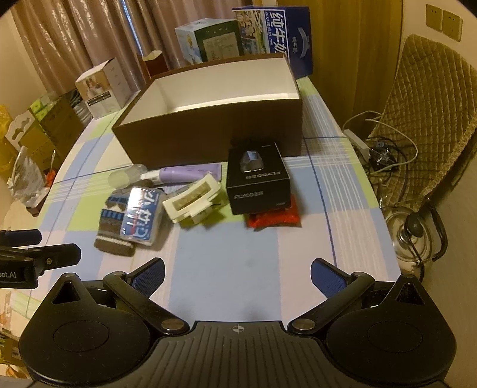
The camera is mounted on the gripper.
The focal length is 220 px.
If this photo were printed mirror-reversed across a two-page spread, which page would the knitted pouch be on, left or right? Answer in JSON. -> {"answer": "right"}
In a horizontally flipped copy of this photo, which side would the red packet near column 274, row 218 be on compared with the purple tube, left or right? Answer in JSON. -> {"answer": "left"}
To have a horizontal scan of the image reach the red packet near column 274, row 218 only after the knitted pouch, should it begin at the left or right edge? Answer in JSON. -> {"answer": "left"}
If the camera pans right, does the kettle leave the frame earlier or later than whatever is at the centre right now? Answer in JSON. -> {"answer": "later"}
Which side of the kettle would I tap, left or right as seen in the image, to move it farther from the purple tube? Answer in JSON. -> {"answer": "left"}
